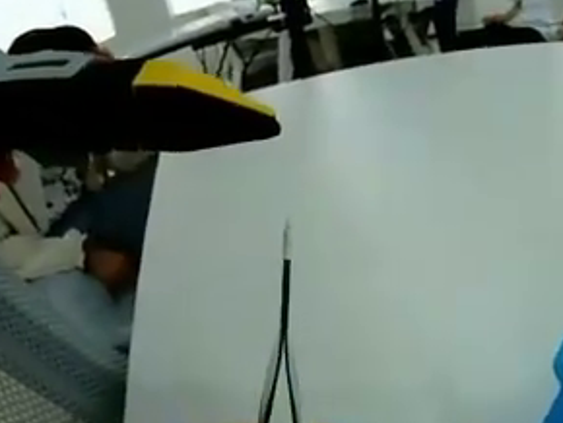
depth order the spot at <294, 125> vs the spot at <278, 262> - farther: the spot at <294, 125>
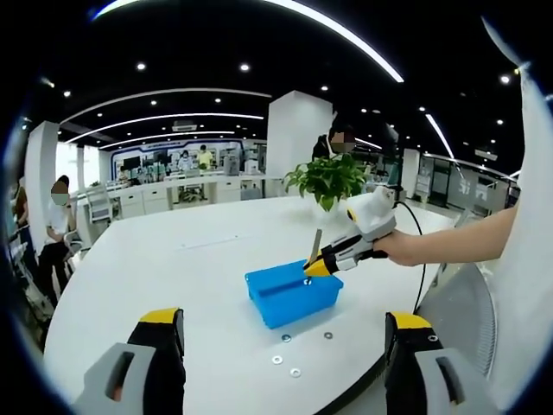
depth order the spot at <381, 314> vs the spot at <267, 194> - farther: the spot at <267, 194>
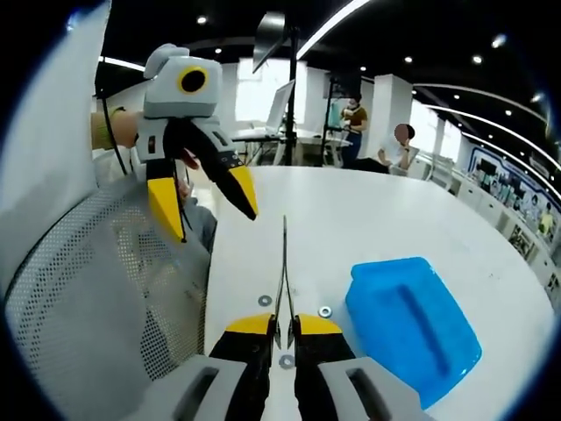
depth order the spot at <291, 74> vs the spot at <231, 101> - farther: the spot at <231, 101>
